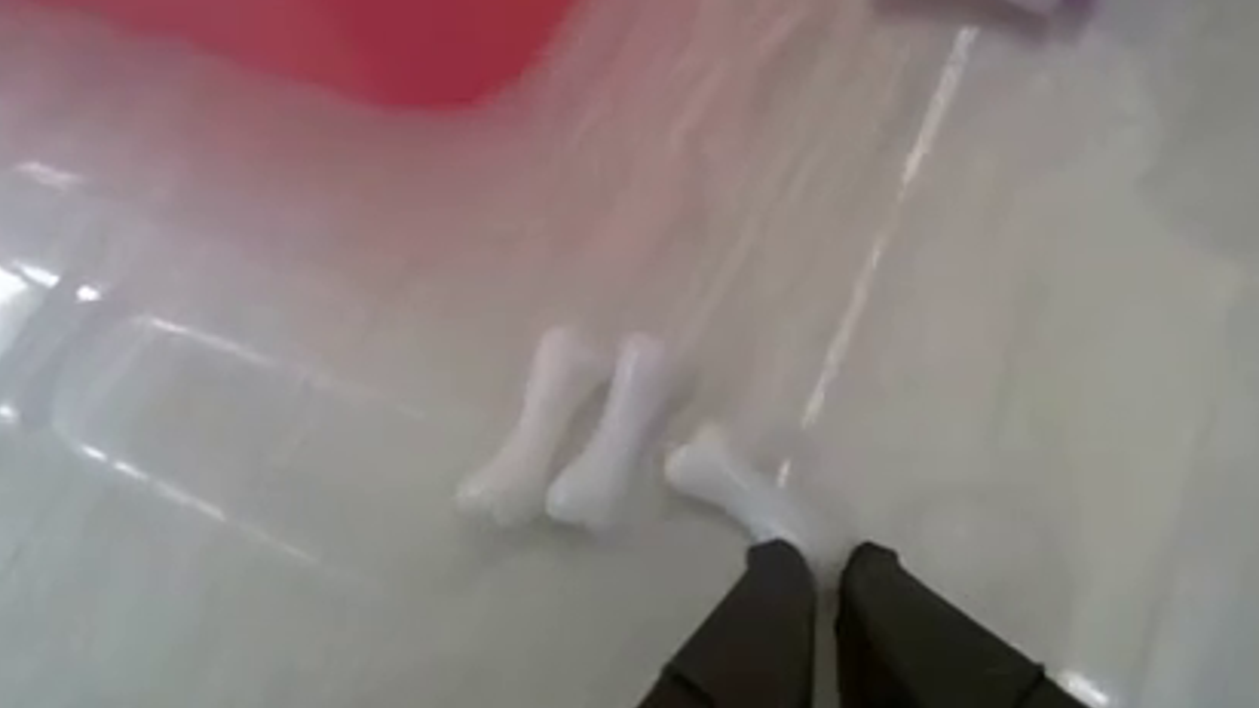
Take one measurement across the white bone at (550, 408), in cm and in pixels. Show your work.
Actual size ≈ 2.5 cm
Endpoints: (490, 517), (588, 340)
Apparent size = √((588 - 490)² + (517 - 340)²) = 202 px
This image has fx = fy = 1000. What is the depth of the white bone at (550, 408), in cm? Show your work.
Distance = focal length · actual size / apparent size = 1000 · 2.5 / 202 = 12.4 cm
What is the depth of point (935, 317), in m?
0.122
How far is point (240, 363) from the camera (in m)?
0.129
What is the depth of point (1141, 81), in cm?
13.2
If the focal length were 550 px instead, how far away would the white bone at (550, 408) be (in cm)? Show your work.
Distance = focal length · actual size / apparent size = 550 · 2.5 / 202 = 6.8 cm
